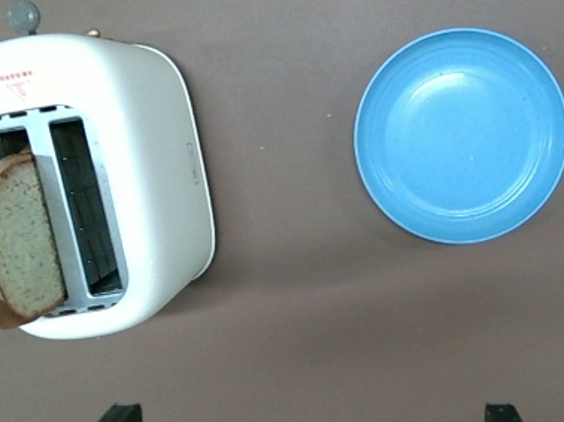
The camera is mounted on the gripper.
After a vertical flip (top swapped with bottom), which half of the image would the toaster be in, right or left?
A. right
B. left
Answer:
B
To approach the toaster from its side facing toward the gripper, should you come in from the left or right, in the camera's view?
A. left
B. right
Answer:
B
